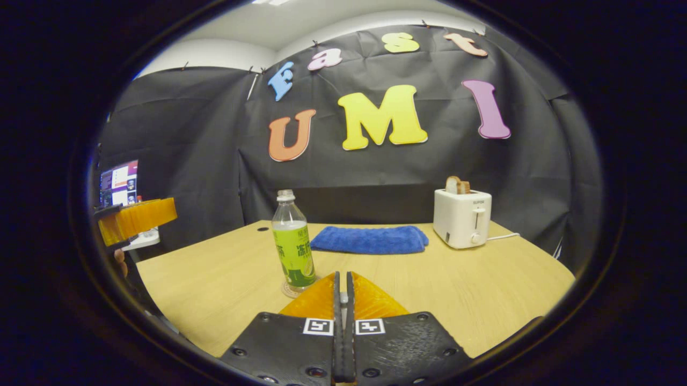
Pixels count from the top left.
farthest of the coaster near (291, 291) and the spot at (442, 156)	the spot at (442, 156)
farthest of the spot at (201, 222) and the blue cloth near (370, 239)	the spot at (201, 222)
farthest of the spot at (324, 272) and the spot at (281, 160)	the spot at (281, 160)
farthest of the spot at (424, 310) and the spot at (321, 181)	the spot at (321, 181)
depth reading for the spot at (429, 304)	22.8 cm
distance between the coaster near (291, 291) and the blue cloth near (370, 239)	32.2 cm
